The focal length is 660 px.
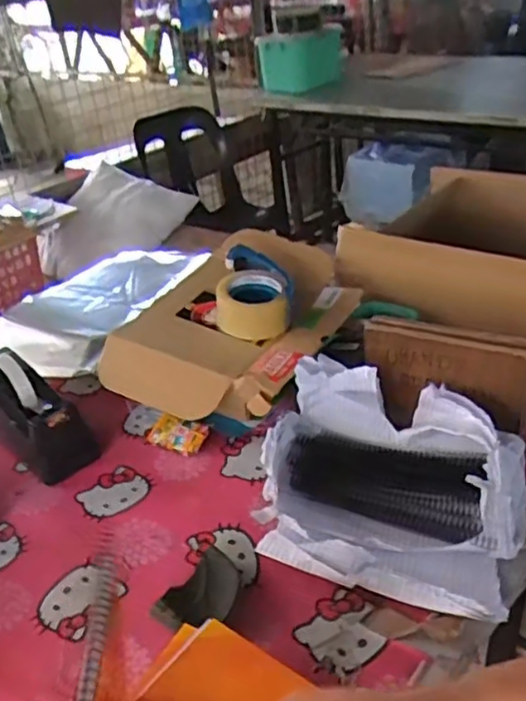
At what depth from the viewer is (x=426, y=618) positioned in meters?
0.572

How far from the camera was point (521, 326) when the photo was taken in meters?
0.972

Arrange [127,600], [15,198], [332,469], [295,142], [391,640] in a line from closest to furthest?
1. [391,640]
2. [127,600]
3. [332,469]
4. [15,198]
5. [295,142]

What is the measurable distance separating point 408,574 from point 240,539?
17.8 cm

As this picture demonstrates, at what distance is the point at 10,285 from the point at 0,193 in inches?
11.02

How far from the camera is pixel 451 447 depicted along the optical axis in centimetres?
72.1

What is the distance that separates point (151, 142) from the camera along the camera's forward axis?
2330mm

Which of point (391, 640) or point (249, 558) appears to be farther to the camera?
point (249, 558)

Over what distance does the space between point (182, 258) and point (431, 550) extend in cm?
70.5

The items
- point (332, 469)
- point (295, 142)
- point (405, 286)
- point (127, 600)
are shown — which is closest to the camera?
point (127, 600)

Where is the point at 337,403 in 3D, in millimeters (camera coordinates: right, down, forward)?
(87, 63, 761)

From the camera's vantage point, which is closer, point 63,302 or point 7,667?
point 7,667

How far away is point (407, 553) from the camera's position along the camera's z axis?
2.030 ft

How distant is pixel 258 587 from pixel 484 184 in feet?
2.710

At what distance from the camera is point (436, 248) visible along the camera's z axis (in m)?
0.948

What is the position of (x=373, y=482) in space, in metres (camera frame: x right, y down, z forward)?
(0.123, 0.148, 0.727)

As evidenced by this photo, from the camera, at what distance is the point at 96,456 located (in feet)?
2.644

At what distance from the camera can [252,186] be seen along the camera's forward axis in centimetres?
290.6

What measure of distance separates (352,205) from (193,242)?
93.6cm

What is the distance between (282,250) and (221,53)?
2021 millimetres

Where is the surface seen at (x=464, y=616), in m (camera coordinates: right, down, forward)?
(0.175, 0.231, 0.561)

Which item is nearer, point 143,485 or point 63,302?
point 143,485

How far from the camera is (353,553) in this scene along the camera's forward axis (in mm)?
615
